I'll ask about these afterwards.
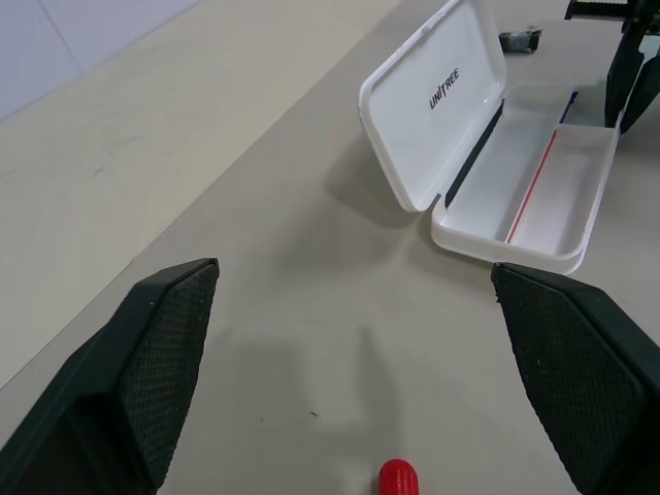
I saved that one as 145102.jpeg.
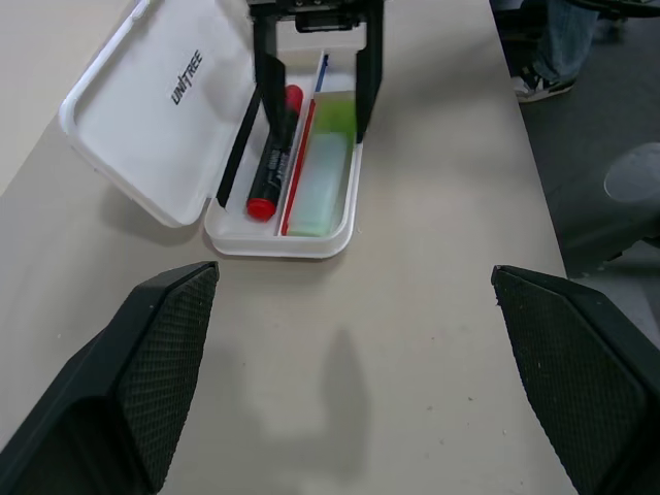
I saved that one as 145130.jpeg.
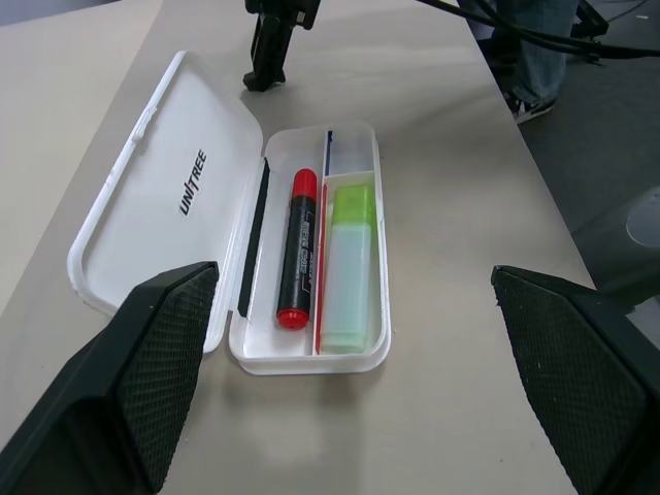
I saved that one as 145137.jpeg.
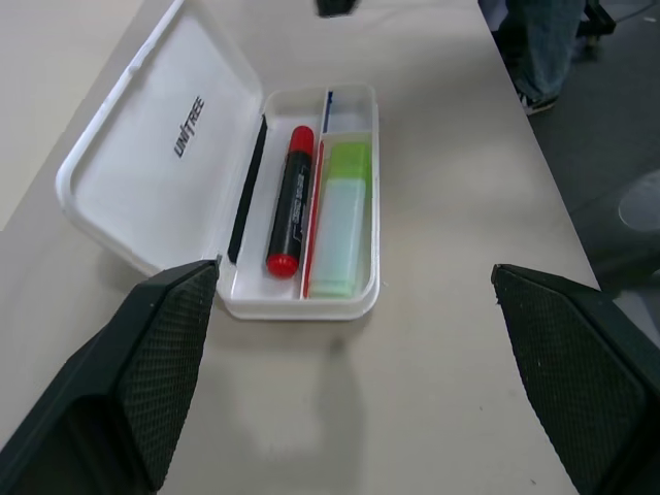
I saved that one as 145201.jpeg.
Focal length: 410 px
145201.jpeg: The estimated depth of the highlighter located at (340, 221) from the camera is 22.0 centimeters.
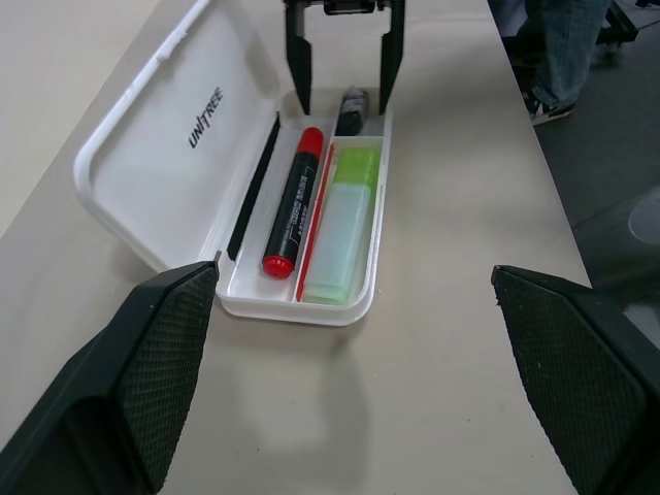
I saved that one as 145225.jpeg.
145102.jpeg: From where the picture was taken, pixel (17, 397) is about 23.4 centimeters away.
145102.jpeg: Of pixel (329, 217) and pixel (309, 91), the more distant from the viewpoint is pixel (309, 91).
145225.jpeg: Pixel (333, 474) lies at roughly 17.0 centimeters from the camera.
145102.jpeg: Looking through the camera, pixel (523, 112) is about 32.6 centimeters away.
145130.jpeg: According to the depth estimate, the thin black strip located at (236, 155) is 24.7 centimeters from the camera.
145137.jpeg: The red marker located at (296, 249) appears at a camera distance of 22.5 centimeters.
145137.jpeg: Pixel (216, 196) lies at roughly 21.6 centimeters from the camera.
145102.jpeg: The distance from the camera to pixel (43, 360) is 25.1 centimeters.
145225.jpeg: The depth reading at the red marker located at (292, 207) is 23.8 centimeters.
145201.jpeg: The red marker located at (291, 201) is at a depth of 23.2 centimeters.
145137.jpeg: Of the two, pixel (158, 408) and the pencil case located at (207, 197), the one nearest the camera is pixel (158, 408).
